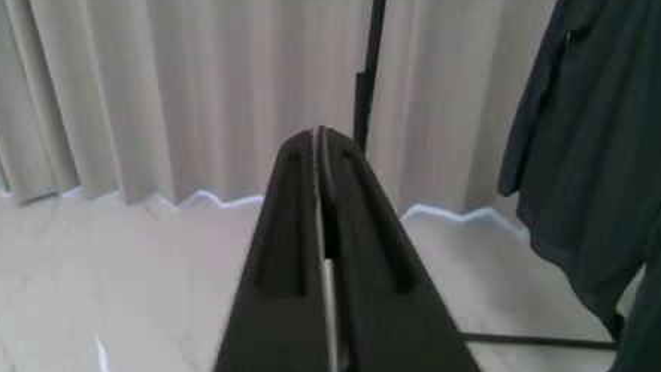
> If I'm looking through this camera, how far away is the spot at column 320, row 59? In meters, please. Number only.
1.49
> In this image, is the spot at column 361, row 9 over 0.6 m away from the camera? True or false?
True
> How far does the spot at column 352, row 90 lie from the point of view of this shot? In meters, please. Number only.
1.51
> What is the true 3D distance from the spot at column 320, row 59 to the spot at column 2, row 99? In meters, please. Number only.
1.05
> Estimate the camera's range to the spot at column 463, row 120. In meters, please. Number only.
1.56
